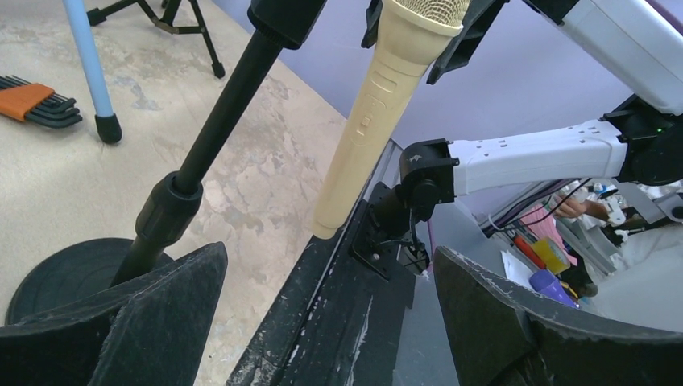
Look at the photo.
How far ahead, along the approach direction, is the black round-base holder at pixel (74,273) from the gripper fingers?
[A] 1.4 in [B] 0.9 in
A
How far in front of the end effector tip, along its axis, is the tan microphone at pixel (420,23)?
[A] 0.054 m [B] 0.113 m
B
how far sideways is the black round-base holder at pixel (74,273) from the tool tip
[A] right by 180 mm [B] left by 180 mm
B
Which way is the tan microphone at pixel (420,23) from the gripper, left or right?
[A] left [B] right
B
